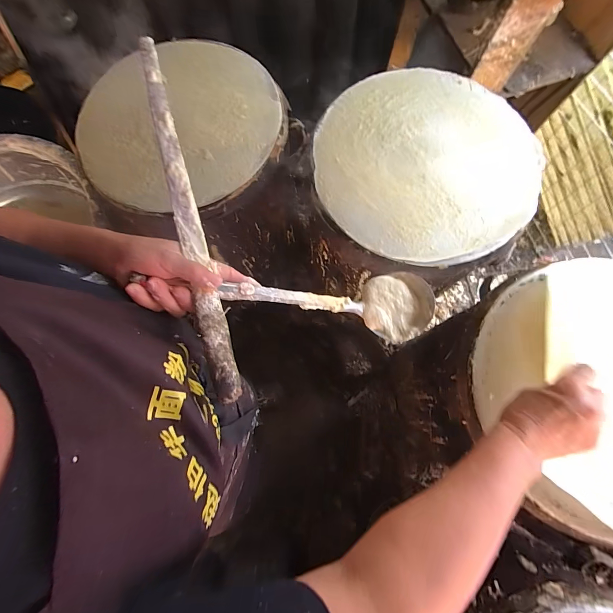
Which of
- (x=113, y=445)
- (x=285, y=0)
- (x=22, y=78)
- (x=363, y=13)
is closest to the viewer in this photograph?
(x=113, y=445)

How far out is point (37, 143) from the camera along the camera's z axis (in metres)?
0.749

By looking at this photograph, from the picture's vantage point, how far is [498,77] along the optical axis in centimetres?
70.8

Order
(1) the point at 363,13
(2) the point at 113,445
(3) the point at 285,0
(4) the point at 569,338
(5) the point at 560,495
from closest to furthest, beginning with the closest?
1. (2) the point at 113,445
2. (5) the point at 560,495
3. (4) the point at 569,338
4. (3) the point at 285,0
5. (1) the point at 363,13

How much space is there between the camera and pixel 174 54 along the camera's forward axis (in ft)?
2.019

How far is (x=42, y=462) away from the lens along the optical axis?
7.07 inches

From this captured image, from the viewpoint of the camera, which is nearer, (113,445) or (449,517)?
(113,445)

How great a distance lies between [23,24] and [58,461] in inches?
50.60

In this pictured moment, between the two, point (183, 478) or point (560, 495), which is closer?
point (183, 478)

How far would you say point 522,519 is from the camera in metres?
0.699

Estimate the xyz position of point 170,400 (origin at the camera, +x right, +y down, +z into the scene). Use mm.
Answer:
(-126, 86, 295)

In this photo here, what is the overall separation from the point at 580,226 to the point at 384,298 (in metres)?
1.194

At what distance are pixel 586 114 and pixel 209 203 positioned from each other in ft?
4.072

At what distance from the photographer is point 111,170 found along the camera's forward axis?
56.0 cm

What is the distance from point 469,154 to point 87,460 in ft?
2.042

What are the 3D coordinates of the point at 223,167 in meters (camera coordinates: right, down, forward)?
(-0.143, -0.240, 0.553)

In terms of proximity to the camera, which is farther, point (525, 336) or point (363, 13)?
point (363, 13)

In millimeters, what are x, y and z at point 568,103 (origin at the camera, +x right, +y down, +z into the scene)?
(854, -661, 1046)

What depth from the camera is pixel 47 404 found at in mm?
193

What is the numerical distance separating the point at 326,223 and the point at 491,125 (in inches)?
12.73

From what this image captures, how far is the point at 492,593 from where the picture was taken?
439mm

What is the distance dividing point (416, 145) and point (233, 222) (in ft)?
1.159

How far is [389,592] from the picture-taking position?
0.227 meters
